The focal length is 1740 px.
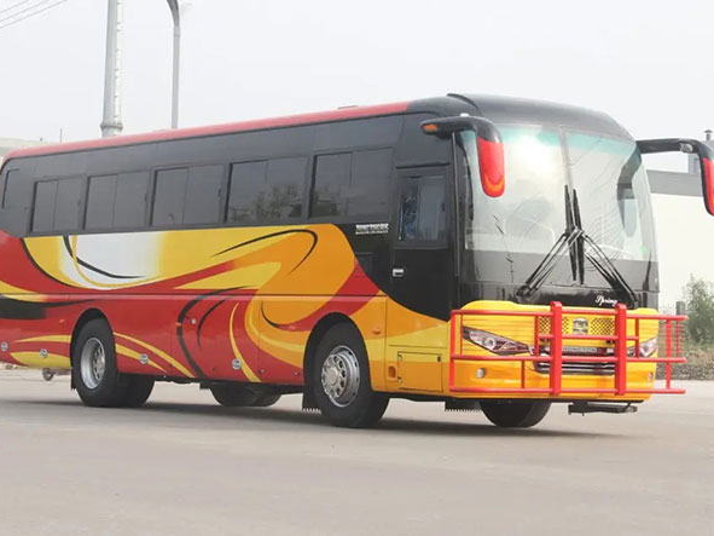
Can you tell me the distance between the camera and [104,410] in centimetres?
2289

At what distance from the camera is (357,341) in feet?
63.1

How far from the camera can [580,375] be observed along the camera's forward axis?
1835cm

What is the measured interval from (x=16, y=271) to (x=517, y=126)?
9887 mm

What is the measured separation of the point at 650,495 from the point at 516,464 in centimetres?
263

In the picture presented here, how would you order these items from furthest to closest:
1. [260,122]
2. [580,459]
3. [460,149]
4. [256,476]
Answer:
[260,122] > [460,149] > [580,459] > [256,476]

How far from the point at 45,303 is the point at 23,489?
13.5 m

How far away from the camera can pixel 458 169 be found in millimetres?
18157

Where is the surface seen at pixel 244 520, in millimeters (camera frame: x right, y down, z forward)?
(-659, 1481, 10234)

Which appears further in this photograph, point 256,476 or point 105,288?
point 105,288

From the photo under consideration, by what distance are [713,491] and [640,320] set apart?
255 inches

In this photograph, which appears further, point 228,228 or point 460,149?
point 228,228

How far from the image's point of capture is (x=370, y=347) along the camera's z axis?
18969 millimetres

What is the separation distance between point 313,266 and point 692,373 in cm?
1861

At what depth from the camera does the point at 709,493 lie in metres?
12.4

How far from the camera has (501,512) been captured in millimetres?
10915

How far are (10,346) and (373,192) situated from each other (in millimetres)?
8574

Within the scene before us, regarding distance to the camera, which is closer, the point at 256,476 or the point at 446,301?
the point at 256,476

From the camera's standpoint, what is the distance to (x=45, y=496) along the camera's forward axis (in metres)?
11.3

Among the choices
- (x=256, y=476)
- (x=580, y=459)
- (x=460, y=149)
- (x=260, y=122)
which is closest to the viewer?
(x=256, y=476)

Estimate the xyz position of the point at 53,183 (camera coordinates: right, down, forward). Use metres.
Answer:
(-4.36, -1.22, 25.07)

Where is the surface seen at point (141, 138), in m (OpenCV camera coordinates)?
(-2.93, -1.76, 23.73)

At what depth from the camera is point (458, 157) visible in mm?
18189
